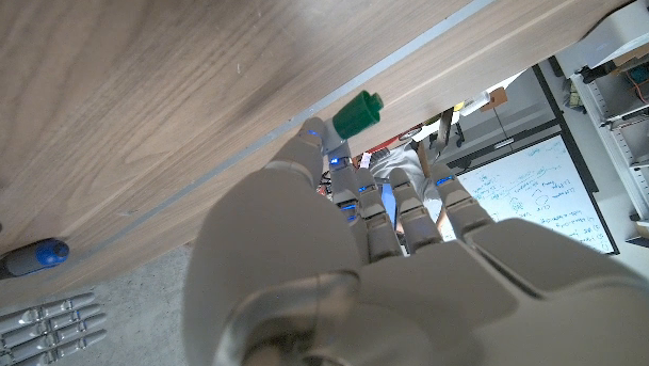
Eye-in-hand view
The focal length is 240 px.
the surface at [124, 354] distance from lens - 76.1 cm
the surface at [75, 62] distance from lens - 13.3 cm
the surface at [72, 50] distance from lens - 12.7 cm
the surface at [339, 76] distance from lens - 22.9 cm
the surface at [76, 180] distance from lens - 22.8 cm
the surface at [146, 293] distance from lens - 88.5 cm
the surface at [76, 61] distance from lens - 13.2 cm
